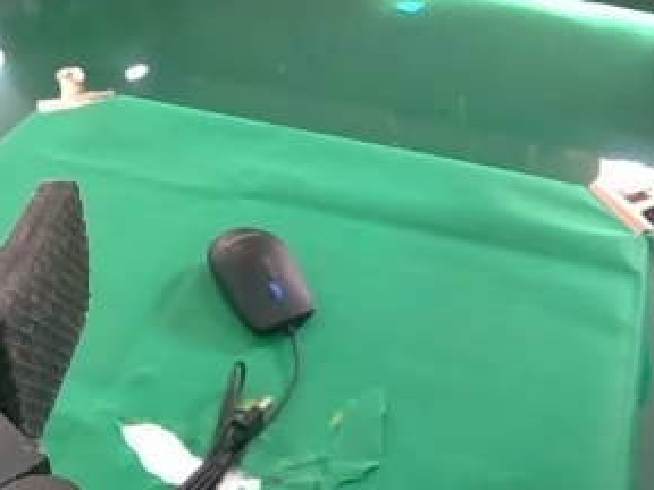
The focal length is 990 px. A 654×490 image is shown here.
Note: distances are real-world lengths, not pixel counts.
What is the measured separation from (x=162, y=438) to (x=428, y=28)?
2367mm

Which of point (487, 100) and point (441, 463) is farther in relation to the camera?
point (487, 100)

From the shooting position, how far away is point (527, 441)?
659 millimetres

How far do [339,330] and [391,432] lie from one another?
0.099 metres

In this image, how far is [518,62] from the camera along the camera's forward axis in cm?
269.4

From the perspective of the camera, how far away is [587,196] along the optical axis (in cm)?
86.8

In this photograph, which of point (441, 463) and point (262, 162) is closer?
point (441, 463)

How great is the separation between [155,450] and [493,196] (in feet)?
1.236

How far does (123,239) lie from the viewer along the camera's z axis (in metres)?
0.801

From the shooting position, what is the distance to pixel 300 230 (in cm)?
81.6

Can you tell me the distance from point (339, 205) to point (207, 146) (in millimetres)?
146

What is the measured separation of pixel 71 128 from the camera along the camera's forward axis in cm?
92.2

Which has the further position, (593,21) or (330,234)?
(593,21)

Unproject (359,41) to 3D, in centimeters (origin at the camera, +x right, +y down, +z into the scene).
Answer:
(9.5, -58.3, 279.0)

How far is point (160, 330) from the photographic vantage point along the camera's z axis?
72.6 centimetres

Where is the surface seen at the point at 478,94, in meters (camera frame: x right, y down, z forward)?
(0.397, -0.398, 2.564)

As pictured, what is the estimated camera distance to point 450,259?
2.615ft
